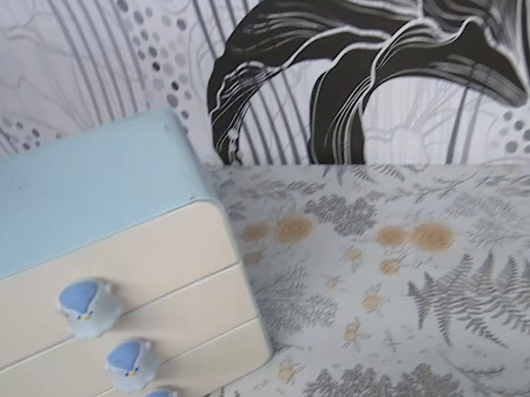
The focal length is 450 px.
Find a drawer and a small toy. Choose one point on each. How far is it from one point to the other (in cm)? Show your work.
Drawer: pixel (34, 390), depth ~ 27.3 cm
Small toy: pixel (88, 301), depth ~ 23.7 cm
Gap across the image ~ 7.6 cm
Depth gap = 27.3 - 23.7 = 3.6 cm
Distance = sqrt(gap across the image**2 + depth gap**2) = sqrt(7.6**2 + 3.6**2) = 8.4 cm
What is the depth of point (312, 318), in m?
0.395
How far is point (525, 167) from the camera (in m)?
0.510
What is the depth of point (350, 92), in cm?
51.3
